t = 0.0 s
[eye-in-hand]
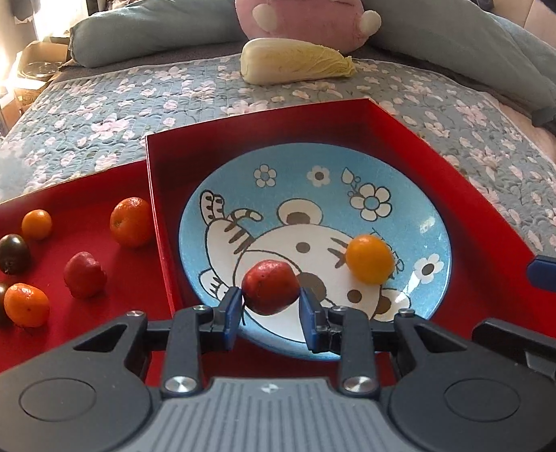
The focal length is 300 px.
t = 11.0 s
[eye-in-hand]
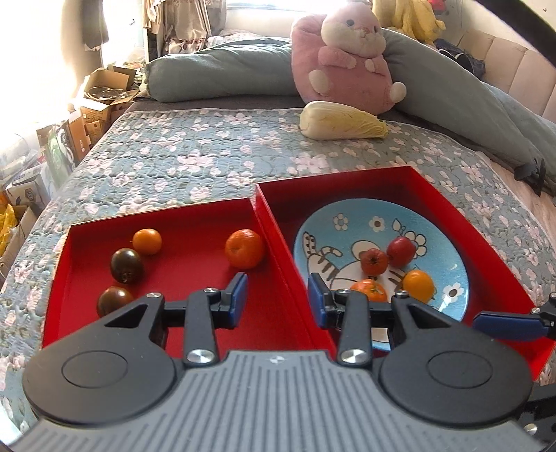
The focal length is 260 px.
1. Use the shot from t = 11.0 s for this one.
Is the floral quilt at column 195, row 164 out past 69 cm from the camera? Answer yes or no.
No.
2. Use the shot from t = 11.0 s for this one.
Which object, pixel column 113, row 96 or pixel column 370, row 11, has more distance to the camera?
Pixel column 113, row 96.
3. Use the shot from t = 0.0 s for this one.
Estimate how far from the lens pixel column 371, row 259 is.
19.8 cm.
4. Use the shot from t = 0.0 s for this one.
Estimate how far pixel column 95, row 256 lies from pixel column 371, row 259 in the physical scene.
21.7 cm.
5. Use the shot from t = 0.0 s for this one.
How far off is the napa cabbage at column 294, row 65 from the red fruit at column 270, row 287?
41.7 cm.
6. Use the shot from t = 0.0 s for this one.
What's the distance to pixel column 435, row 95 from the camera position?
46.6 cm.
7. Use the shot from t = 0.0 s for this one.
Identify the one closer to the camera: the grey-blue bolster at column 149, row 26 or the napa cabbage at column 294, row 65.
The napa cabbage.
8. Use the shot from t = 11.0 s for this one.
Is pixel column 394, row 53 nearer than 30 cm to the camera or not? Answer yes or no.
No.
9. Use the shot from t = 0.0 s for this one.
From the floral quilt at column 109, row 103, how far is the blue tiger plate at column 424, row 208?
48.7 cm.
